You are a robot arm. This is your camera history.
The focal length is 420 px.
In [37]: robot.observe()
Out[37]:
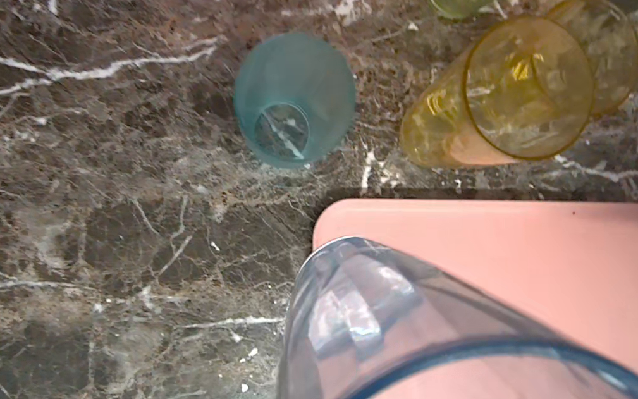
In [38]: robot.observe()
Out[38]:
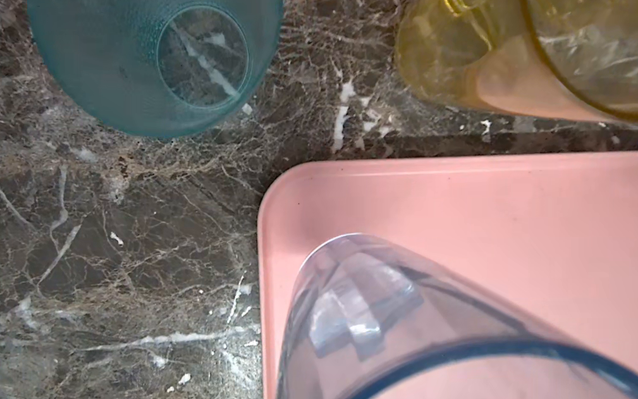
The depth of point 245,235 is 25.9cm.
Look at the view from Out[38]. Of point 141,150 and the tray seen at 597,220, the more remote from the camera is the tray seen at 597,220.
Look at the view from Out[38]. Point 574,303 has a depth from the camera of 29.1cm.
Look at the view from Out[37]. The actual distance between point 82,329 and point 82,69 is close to 21.6cm.
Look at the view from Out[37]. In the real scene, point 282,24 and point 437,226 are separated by 22.5cm, point to point.
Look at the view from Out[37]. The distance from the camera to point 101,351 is 35.4cm.
